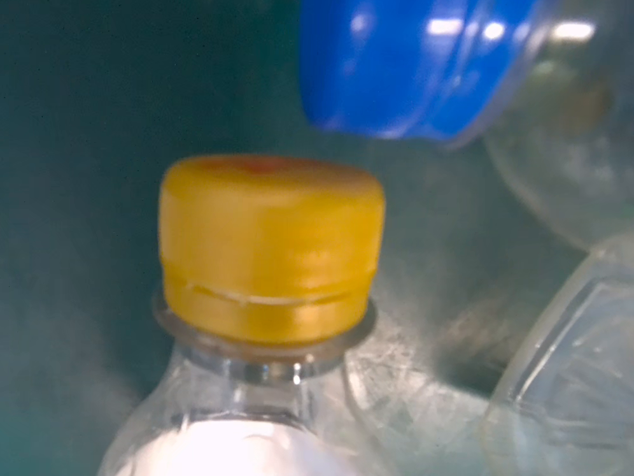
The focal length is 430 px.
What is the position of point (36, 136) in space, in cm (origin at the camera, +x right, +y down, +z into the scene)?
(-5.4, -1.8, 7.7)

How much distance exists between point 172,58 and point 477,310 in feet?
0.27

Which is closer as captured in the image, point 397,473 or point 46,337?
point 46,337

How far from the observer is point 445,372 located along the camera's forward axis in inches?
4.36

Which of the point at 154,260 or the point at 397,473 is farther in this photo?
the point at 397,473

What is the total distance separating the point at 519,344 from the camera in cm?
11.1

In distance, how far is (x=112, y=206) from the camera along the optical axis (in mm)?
83

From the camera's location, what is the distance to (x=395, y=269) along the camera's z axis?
99 mm

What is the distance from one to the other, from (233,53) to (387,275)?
0.174 ft

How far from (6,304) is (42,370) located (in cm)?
1.7

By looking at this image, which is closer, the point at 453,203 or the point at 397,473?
the point at 453,203

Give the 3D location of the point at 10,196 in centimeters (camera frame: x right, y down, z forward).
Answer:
(-6.1, -0.8, 7.9)

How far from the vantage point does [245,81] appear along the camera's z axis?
8.2 centimetres

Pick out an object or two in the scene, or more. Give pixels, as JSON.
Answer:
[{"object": "yellow cap", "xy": [272, 249]}]

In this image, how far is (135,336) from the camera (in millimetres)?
93

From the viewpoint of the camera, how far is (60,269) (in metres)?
0.09

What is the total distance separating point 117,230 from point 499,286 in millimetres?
85

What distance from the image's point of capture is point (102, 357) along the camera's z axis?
0.09 meters
